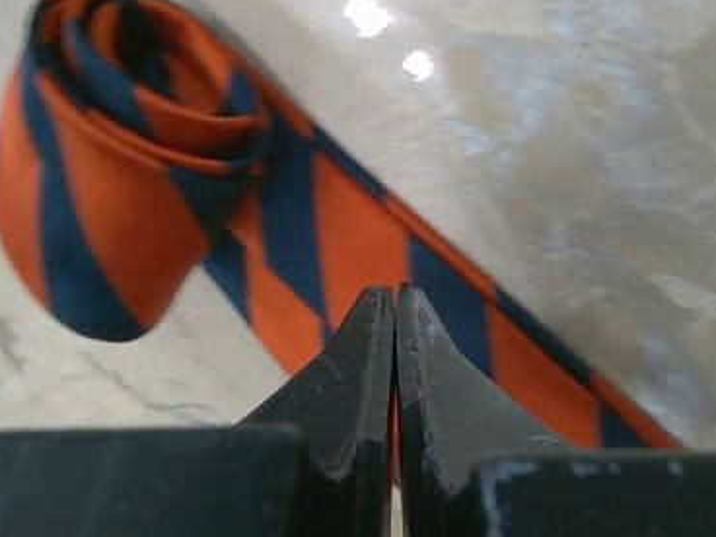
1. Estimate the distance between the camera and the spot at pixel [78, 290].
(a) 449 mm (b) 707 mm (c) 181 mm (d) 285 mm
(c) 181 mm
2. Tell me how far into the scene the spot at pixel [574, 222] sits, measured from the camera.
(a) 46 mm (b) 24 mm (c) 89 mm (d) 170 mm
(d) 170 mm
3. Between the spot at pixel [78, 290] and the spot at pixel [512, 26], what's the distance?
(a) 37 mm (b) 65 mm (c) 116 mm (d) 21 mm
(c) 116 mm
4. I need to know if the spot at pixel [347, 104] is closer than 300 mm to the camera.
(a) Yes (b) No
(a) Yes
